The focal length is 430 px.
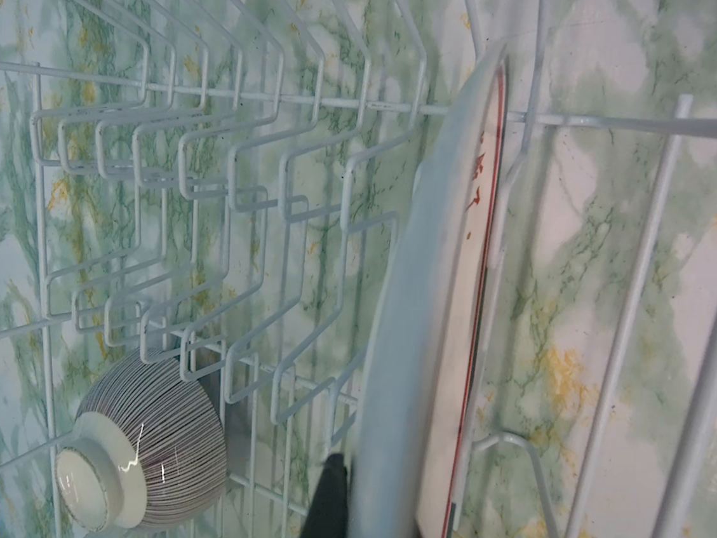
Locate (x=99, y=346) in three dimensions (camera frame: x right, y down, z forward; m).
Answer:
(-0.218, 0.059, 0.366)

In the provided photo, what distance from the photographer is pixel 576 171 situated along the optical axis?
0.625 ft

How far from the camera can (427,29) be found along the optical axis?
0.20m

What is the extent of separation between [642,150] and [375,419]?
176 millimetres

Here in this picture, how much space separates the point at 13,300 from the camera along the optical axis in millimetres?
406

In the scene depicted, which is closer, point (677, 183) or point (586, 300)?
point (677, 183)

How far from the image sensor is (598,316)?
0.20 metres

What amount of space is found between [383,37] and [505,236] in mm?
113

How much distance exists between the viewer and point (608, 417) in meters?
0.21

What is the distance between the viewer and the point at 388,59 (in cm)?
21.2

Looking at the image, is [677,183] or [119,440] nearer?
[677,183]

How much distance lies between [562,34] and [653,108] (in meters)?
0.05

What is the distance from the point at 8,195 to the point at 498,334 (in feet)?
1.39

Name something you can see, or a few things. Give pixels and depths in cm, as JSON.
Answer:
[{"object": "striped bowl", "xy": [152, 457], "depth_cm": 25.5}, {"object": "racked plate", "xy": [387, 340], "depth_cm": 6.9}]

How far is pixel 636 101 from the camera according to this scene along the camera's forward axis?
17.5cm

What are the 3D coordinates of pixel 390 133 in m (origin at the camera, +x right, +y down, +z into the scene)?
(0.018, -0.068, 0.221)

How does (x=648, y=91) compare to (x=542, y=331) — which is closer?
(x=648, y=91)

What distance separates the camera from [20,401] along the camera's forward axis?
43.8cm
